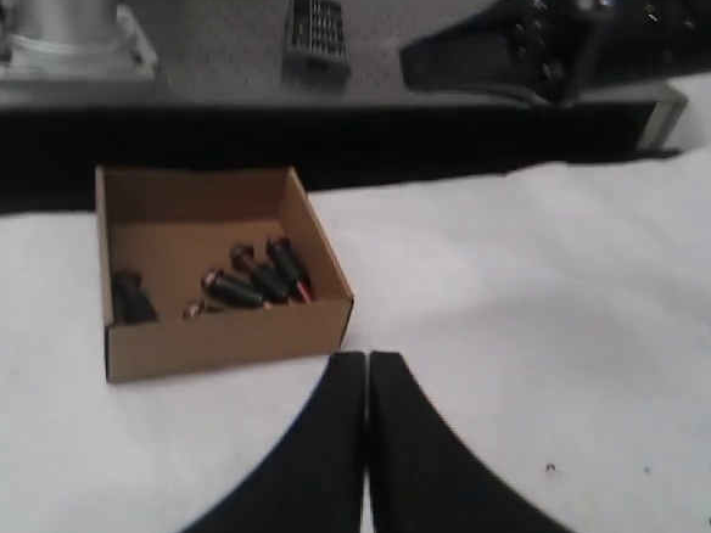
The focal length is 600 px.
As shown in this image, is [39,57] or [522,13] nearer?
[522,13]

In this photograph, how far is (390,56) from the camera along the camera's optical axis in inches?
28.25

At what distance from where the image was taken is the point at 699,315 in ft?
1.835

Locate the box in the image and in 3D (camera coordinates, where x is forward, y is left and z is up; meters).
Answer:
(227, 337), at (0.377, 0.080, -0.044)

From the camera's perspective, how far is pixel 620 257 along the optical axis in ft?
1.978

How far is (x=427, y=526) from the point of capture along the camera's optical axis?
0.065m

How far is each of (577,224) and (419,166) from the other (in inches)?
7.15

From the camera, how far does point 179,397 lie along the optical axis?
371 millimetres

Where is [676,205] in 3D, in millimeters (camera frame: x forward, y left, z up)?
(719, -384, 74)

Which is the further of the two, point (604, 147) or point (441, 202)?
point (604, 147)

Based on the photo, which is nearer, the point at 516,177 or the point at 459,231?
the point at 459,231

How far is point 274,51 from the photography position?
64.6 cm

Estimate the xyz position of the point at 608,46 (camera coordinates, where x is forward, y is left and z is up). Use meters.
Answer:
(0.296, -0.126, 0.110)

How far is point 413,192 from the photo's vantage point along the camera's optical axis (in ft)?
1.989

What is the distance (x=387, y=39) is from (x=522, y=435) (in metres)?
0.539

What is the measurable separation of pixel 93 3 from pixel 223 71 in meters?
0.125

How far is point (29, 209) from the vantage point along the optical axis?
1.574 ft
